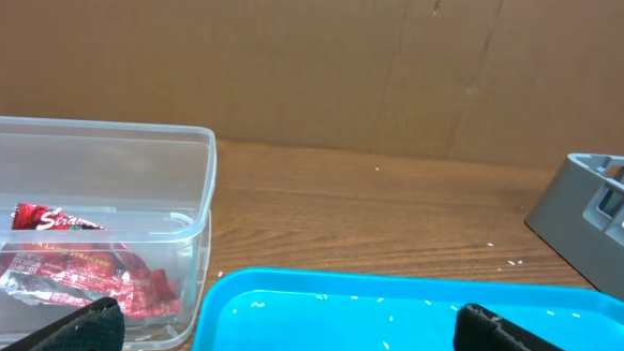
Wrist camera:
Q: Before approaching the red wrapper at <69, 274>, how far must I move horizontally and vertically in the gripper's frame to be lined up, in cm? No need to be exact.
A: 14 centimetres left and 7 centimetres down
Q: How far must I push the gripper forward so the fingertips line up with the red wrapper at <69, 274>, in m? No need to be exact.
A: about 0.10 metres
